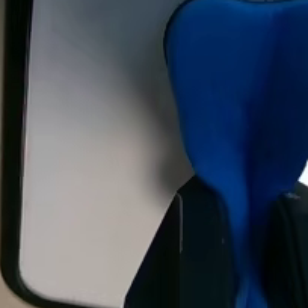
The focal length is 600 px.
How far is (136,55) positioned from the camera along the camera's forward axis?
123 millimetres

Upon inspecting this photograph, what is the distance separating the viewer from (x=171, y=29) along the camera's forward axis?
0.337 ft

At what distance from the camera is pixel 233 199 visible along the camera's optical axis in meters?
0.110

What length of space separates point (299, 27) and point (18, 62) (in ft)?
0.192

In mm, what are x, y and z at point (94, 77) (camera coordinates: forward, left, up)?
(127, 12, 16)

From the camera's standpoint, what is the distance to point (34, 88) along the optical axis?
12.9cm

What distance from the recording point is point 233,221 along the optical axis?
0.110 metres

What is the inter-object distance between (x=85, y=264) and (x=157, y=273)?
6.8 centimetres

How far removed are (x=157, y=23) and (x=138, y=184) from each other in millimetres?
40

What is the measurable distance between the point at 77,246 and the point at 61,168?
0.024 m

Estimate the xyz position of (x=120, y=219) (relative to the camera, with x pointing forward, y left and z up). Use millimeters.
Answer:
(147, 8, -16)

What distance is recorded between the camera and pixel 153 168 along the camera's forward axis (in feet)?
0.452

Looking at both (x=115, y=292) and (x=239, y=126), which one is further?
(x=115, y=292)

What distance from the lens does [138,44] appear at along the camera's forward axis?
4.80 inches

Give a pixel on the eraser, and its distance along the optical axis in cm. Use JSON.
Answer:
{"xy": [255, 102], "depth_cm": 10.6}

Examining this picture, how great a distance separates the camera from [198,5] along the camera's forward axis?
10.3 cm
